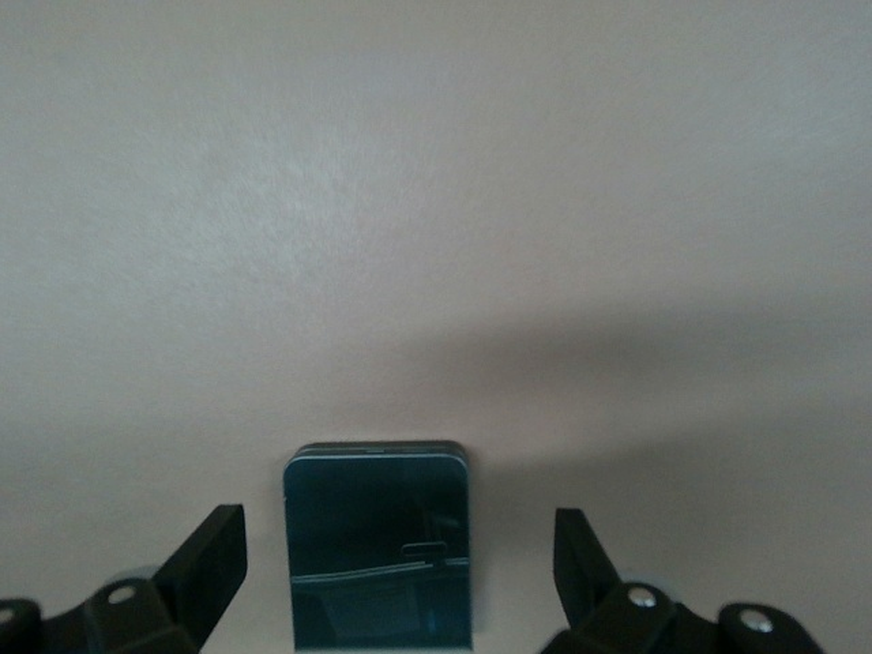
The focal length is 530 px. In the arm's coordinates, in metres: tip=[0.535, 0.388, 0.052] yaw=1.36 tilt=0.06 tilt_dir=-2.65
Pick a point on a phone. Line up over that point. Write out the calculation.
Phone: at (376, 511)
Where the gripper would land: (414, 477)
Error right in the image ≈ -0.015 m
Error up in the image ≈ -0.015 m
Image right, in the arm's axes = (cos(yaw), sin(yaw)) = (cos(1.36), sin(1.36)) = (0.209, 0.978)
Image up, in the arm's axes = (-sin(yaw), cos(yaw)) = (-0.978, 0.209)
Move = error right * image right + error up * image up = -0.015 * (0.209, 0.978) + (-0.015) * (-0.978, 0.209) = (0.012, -0.018) m
Target = tip + move = (0.535, 0.388) + (0.012, -0.018) = (0.547, 0.370) m
Distance to move = sqrt(0.012^2 + (-0.018)^2) = 0.022 m
Lined up to begin with (within 0.02 m)? 0.022 >= 0.02, so no
